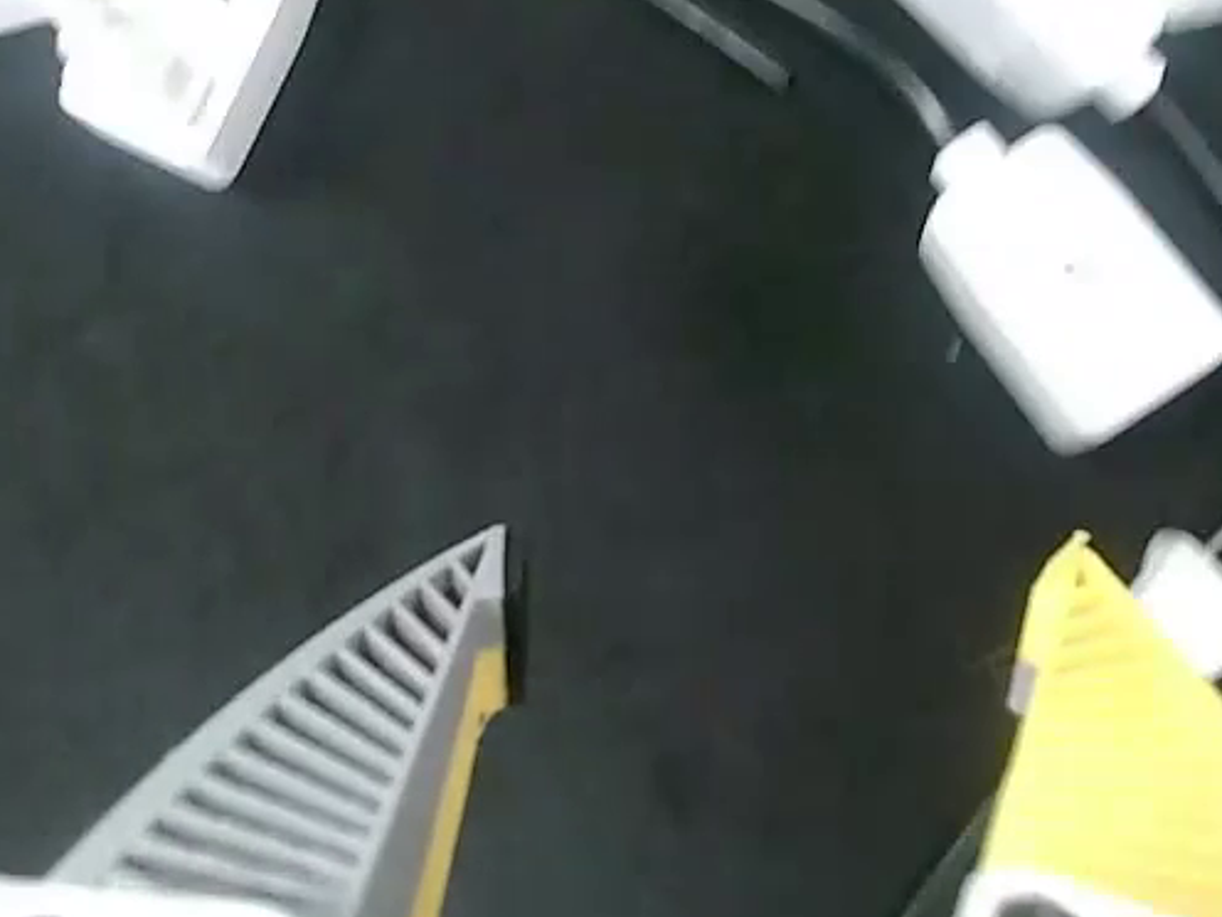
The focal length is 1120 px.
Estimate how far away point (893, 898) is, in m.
0.205
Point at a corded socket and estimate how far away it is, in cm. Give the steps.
Pixel: (1090, 316)
Endpoints: (959, 139), (1159, 406)
Size in pixels = sqrt((1159 - 959)^2 + (406 - 139)^2) = 334 px
Physical size ≈ 5.7 cm
Distance = focal length * physical size / size in pixels = 1120 * 5.7 / 334 = 19.1 cm
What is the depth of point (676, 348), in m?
0.213
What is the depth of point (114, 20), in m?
0.197
